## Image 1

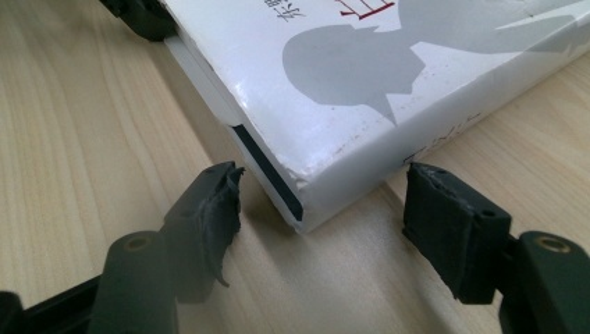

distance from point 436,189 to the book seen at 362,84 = 1.2 inches
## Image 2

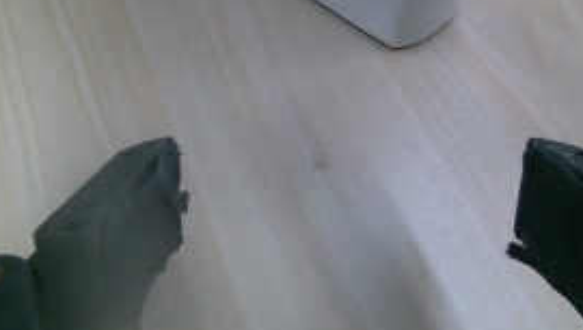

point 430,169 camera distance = 6.2 inches
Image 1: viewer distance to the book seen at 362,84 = 2.8 inches
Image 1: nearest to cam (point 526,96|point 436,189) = Point 436,189
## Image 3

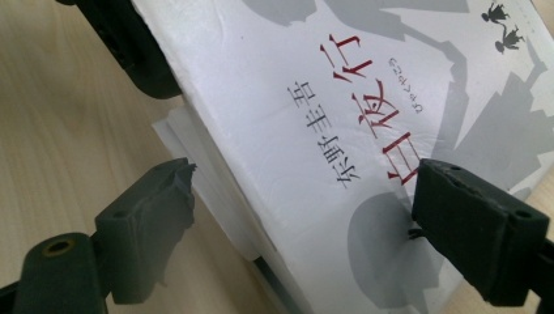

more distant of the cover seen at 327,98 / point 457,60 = Point 457,60
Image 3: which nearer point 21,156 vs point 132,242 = Point 132,242
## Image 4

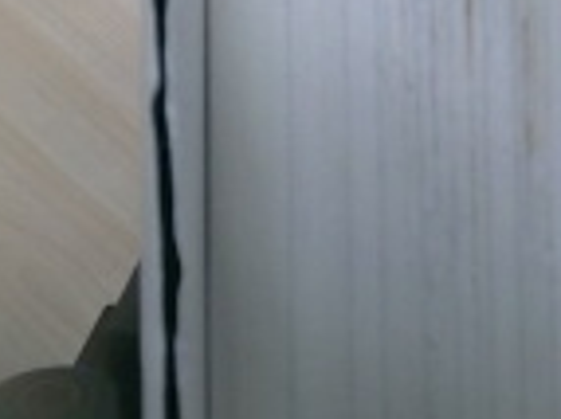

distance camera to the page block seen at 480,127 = 2.5 inches
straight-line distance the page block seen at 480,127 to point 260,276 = 0.8 inches
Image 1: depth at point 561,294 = 1.9 inches
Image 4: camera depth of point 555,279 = 2.5 inches
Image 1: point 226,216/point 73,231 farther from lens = Point 73,231
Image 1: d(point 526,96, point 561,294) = 4.8 inches
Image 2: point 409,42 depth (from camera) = 6.6 inches
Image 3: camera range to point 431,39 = 4.8 inches
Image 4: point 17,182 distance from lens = 12.2 inches
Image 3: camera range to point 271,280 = 5.2 inches
